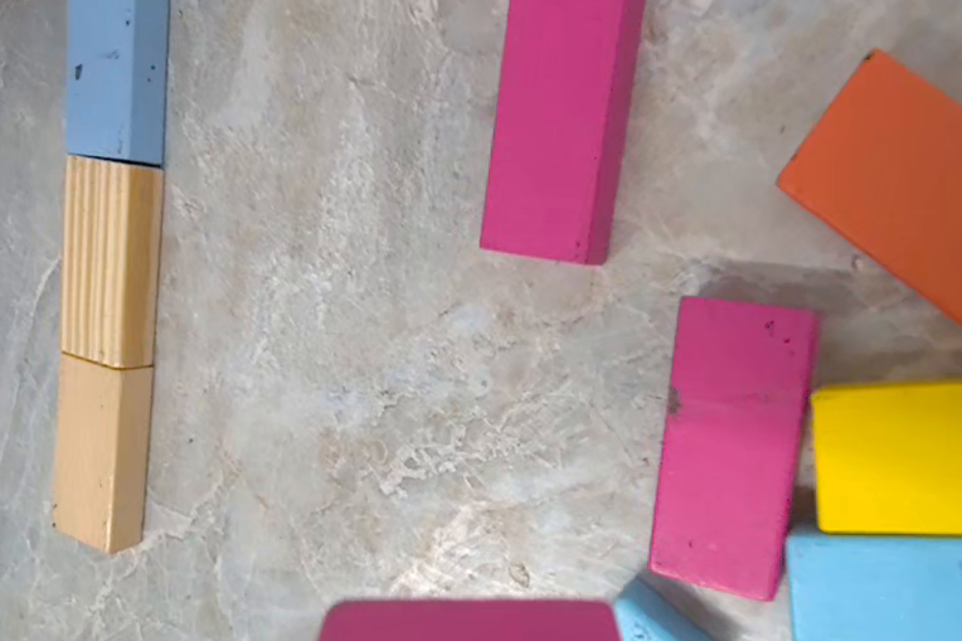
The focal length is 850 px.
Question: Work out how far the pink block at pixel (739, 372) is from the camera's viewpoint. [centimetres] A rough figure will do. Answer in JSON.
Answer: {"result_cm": 19}

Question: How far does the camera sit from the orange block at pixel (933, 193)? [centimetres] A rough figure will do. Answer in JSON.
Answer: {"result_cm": 17}

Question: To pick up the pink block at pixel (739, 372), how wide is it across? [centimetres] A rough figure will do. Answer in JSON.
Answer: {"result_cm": 3}

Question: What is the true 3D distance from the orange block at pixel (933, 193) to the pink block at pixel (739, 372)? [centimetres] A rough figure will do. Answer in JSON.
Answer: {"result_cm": 5}

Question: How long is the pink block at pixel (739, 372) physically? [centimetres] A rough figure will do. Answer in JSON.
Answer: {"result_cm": 6}

